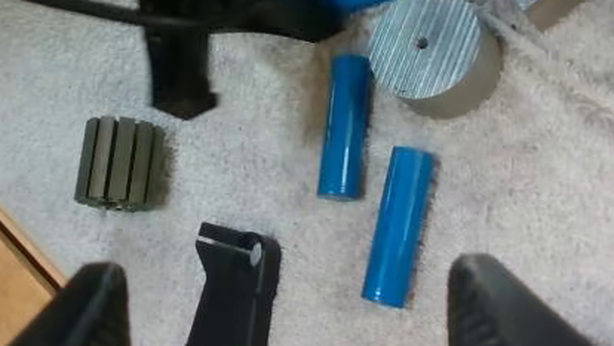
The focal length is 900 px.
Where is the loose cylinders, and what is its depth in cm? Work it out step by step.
Pixel: (343, 126)
Edge pixels: (339, 198), (354, 54)
Span in pixels = √((354 − 339)² + (198 − 54)²) = 145 px
Real span ≈ 6.3 cm
Depth = focal length × real span / span in pixels = 900 × 6.3 / 145 = 39.1 cm
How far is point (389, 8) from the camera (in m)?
0.38
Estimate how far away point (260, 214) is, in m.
0.42
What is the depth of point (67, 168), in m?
0.50
